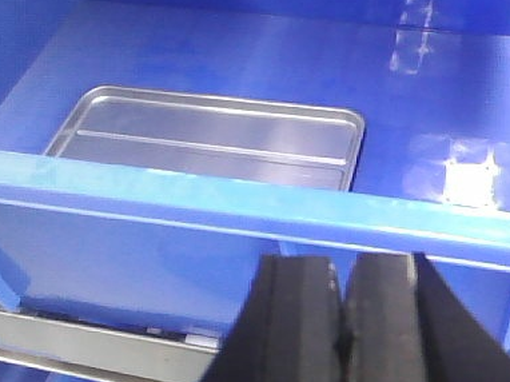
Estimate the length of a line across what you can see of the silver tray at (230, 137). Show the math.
Physical size: about 23.6 cm
Opposite edges: (67, 119), (357, 152)
Size in pixels = sqrt((357 - 67)^2 + (152 - 119)^2) = 292 px
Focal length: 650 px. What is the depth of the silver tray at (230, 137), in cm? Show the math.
Depth = focal length * physical size / size in pixels = 650 * 23.6 / 292 = 52.5 cm
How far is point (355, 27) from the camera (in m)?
0.593
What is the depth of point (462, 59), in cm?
55.4
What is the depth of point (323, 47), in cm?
57.6
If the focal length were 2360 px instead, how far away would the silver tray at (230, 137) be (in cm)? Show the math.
Depth = focal length * physical size / size in pixels = 2360 * 23.6 / 292 = 190.7 cm
